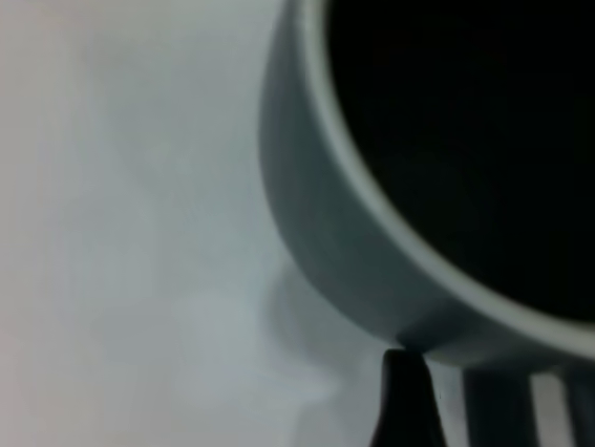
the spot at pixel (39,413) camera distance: 15.7 cm.
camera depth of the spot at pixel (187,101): 17.2 cm.
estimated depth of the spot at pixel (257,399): 16.3 cm.
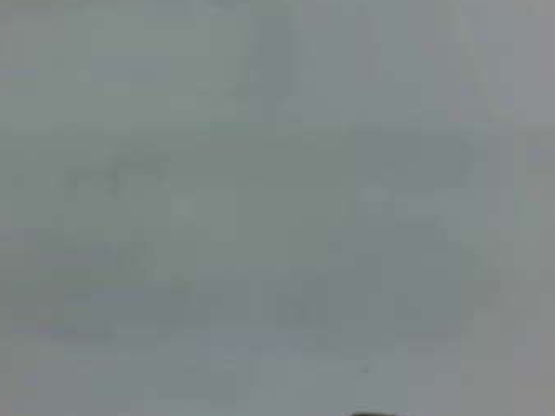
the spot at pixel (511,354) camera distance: 45.9 cm.
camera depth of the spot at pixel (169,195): 48.7 cm.
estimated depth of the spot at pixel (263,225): 48.2 cm.
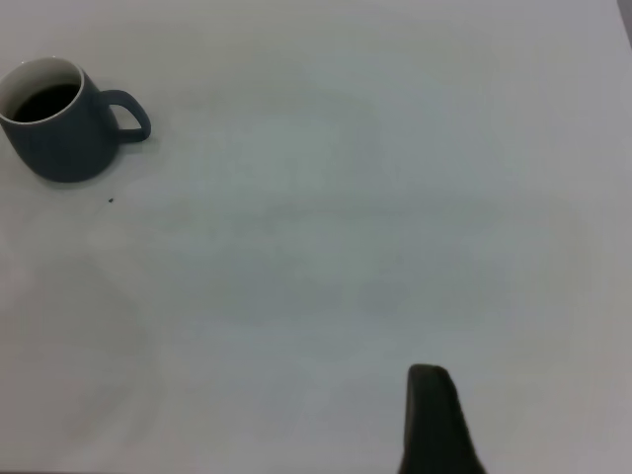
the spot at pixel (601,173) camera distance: 51.1 cm.
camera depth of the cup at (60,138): 46.3 cm.
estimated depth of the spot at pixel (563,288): 46.2 cm.
